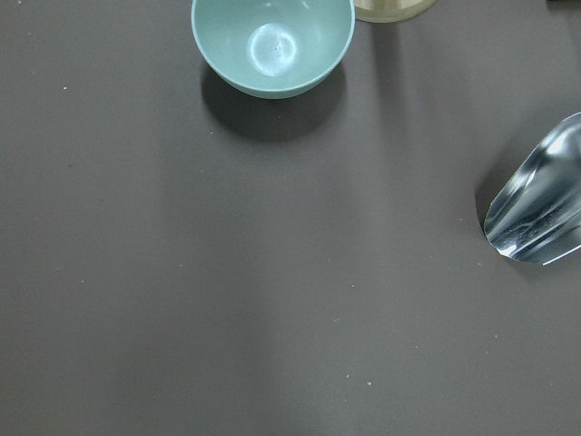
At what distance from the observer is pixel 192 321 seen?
363 millimetres

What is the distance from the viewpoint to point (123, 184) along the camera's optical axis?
1.245 feet

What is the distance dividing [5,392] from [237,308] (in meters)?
0.207

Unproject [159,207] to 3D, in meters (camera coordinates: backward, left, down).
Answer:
(-0.377, 0.119, -0.008)

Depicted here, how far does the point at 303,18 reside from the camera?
38.6 centimetres

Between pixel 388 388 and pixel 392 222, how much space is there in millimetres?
143

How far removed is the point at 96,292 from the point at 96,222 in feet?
0.199

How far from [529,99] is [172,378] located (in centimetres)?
41.0

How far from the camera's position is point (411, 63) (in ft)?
1.306

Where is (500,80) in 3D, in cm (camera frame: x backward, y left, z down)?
(-39.6, -19.7, -12.9)

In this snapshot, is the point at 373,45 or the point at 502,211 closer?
the point at 502,211

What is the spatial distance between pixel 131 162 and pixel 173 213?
63 millimetres

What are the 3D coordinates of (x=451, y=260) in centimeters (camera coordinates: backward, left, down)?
(-37.3, -14.2, 3.9)

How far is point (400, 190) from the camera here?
0.381 m

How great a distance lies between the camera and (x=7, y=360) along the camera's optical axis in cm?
35.7

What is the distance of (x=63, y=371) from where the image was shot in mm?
356

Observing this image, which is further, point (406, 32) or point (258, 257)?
point (406, 32)

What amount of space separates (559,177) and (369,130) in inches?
6.51

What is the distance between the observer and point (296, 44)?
390 mm

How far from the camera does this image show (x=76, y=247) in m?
0.371
